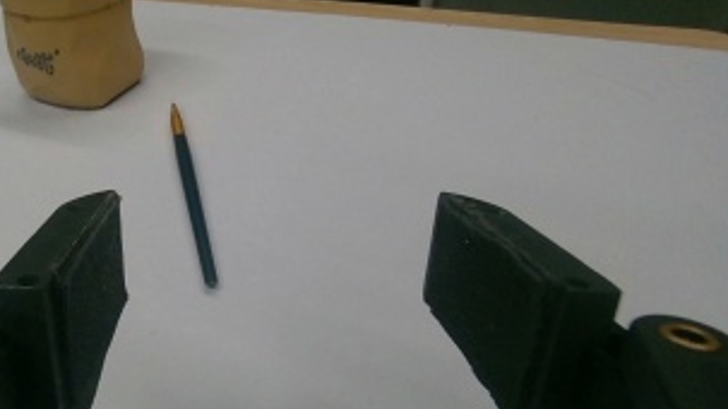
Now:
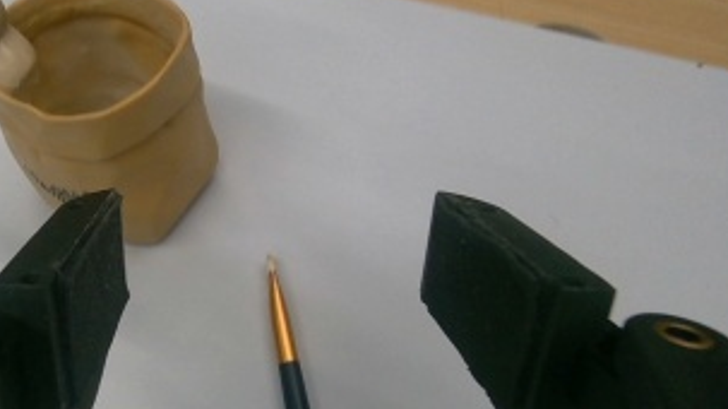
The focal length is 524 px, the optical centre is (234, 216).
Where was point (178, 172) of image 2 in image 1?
[116, 49]
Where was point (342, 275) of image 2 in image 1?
[221, 113]
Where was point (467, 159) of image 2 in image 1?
[306, 67]
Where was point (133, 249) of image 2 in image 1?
[85, 113]
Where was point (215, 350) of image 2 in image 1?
[135, 146]
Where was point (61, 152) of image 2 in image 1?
[43, 13]
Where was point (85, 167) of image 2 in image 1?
[57, 25]
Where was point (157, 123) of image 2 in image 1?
[102, 1]
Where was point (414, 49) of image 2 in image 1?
[280, 29]
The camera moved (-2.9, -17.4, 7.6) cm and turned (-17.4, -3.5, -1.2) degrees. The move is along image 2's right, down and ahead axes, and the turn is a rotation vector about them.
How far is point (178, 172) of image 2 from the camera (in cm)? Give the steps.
Match in image 1: (116, 49)
Lens distortion: small
With the camera's turn undone = (116, 49) rotated by (17.4, 3.5, 1.2) degrees = (139, -151)
Parallax in y = -151 − 172 = -323 px
Pixels from centre = -151 − 216 = -367 px
Depth = (focal length × move down − pixels from centre × move ahead) / parallax = (524 × (-17.4) − (-367) × 7.6) / (-323) = (-9117.6 − (-2789.2)) / (-323) = -6328.4 / (-323) = 19.6 cm
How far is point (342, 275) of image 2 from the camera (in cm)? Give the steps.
Match in image 1: (221, 113)
Lens distortion: small
With the camera's turn undone = (221, 113) rotated by (17.4, 3.5, 1.2) degrees = (258, -69)
Parallax in y = -69 − 275 = -344 px
Pixels from centre = -69 − 216 = -285 px
Depth = (focal length × move down − pixels from centre × move ahead) / parallax = (524 × (-17.4) − (-285) × 7.6) / (-344) = (-9117.6 − (-2166)) / (-344) = -6951.6 / (-344) = 20.2 cm
